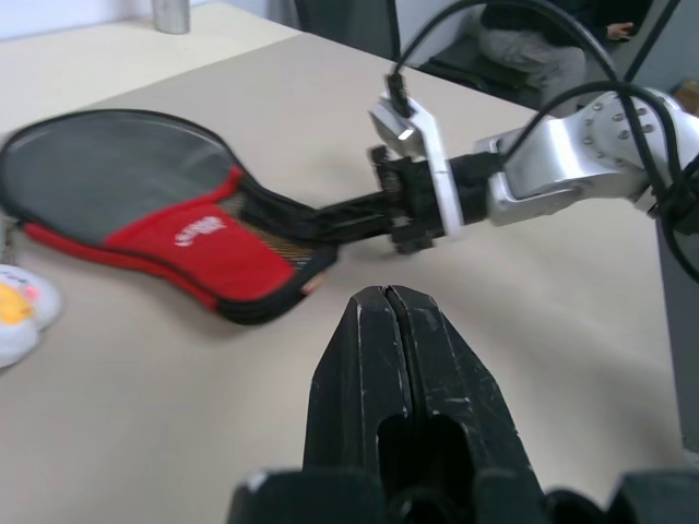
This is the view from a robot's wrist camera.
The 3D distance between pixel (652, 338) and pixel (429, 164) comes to 24 centimetres.
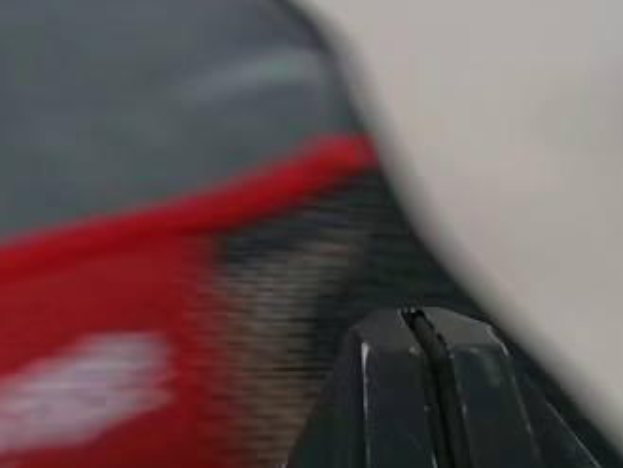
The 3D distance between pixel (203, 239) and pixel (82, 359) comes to 4 centimetres.
